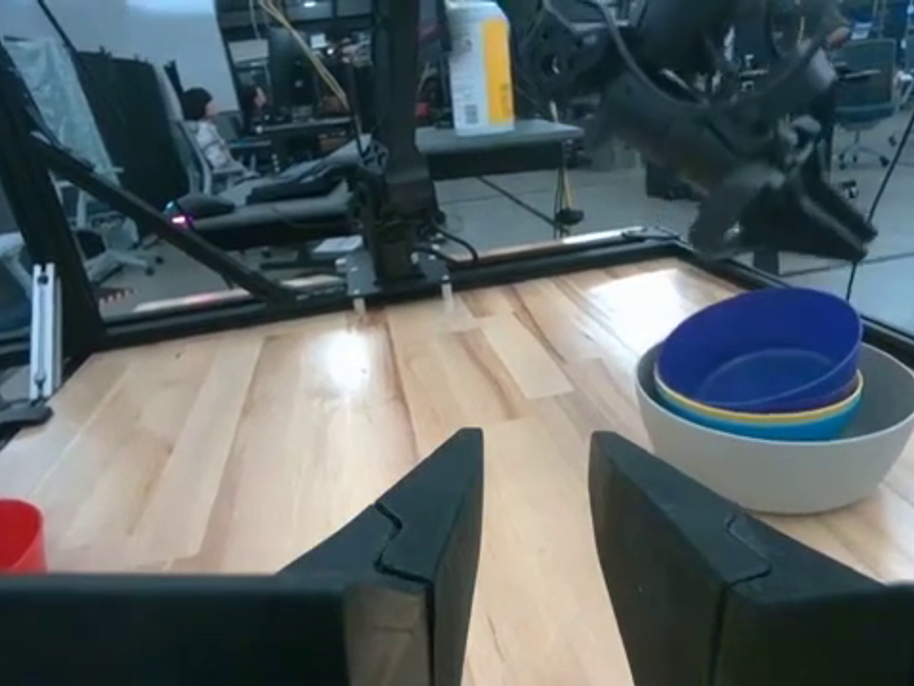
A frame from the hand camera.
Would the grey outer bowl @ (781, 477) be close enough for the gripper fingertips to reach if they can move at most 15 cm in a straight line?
no

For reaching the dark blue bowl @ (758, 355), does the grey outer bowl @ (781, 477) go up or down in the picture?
up

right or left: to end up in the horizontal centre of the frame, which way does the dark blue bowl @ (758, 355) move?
left

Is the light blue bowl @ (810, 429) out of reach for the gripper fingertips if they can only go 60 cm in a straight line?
no

